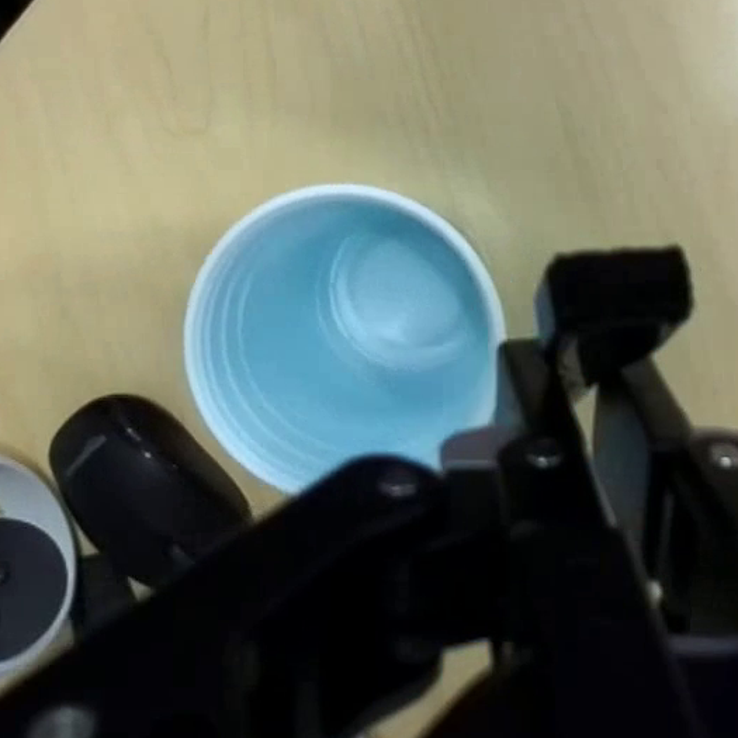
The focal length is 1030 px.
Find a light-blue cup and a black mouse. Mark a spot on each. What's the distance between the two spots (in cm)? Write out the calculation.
Light-blue cup: at (347, 331), depth ≈ 40.7 cm
Black mouse: at (153, 499), depth ≈ 41.7 cm
Offset across the image ≈ 10.4 cm
Depth offset = 41.7 - 40.7 = 1.0 cm
Total distance = √(offset across the image² + depth offset²) = √(10.4² + 1.0²) = 10.4 cm
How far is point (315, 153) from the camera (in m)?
0.420
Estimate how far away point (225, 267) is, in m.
0.303
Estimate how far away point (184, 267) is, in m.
0.436
